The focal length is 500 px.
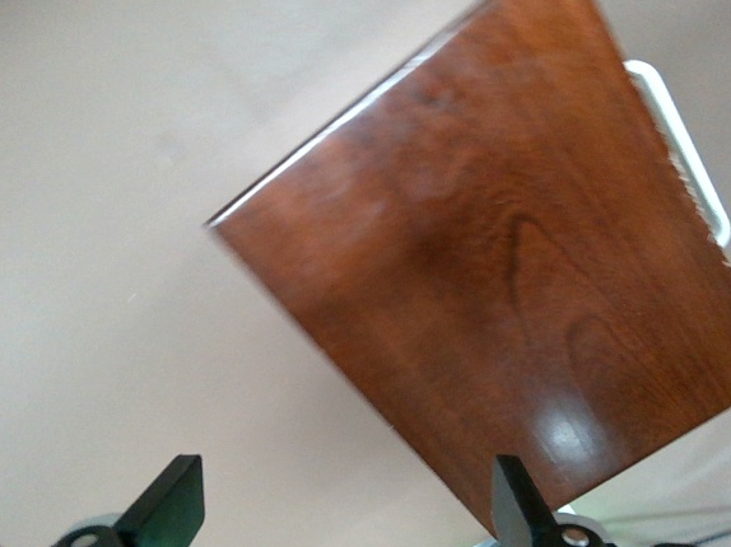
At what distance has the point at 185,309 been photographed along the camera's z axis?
21.57 inches

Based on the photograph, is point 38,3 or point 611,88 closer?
point 611,88

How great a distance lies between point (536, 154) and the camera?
29.7 centimetres

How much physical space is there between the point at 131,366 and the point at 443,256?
0.423 meters

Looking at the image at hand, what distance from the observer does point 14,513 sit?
63.2cm

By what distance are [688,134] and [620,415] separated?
12.56 inches

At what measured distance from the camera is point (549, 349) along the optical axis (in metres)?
0.340

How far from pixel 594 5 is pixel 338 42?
10.03 inches

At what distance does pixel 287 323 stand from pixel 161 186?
194 millimetres

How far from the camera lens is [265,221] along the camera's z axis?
1.005ft

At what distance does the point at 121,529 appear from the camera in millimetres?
116

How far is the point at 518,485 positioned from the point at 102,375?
0.566 metres

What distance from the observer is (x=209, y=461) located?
2.014ft

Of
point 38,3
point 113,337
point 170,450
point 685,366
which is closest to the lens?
point 685,366

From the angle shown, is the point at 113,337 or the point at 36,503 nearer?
the point at 113,337

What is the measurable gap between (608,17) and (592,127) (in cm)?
24.7

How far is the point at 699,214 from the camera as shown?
12.31 inches

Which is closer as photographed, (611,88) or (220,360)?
(611,88)

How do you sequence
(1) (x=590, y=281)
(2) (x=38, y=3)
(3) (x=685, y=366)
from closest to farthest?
(1) (x=590, y=281) < (3) (x=685, y=366) < (2) (x=38, y=3)

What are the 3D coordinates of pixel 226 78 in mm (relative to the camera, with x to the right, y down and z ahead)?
(-132, -185, 472)

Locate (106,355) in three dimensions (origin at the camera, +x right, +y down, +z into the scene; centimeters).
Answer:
(-29.4, 9.3, 56.3)

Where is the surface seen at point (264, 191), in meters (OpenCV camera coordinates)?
(-0.061, -0.050, 0.300)

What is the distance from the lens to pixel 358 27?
46.0cm
